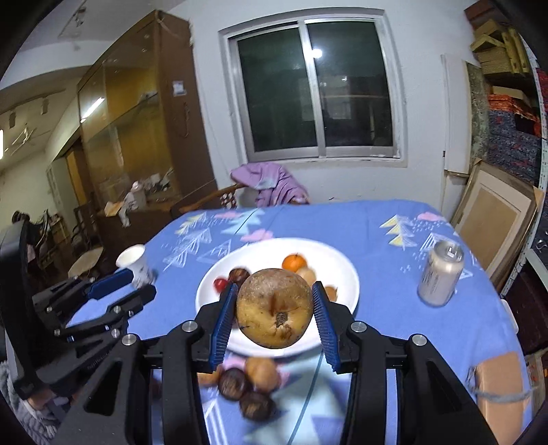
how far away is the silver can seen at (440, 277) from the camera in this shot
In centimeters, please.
Approximately 22.6 centimeters.

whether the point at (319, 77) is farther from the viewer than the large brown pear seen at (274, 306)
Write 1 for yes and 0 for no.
1

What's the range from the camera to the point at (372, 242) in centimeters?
Maybe 42.6 centimeters.

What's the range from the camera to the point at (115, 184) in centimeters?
Roughly 142.7 centimeters.

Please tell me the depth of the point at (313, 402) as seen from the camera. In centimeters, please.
About 18.0 centimeters from the camera.

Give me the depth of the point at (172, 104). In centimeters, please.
99.1 centimeters, roughly.

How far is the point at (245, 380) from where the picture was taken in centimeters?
19.9 centimeters.

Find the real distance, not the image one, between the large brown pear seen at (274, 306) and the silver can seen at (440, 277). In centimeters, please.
Around 26.5 centimeters, point to point.

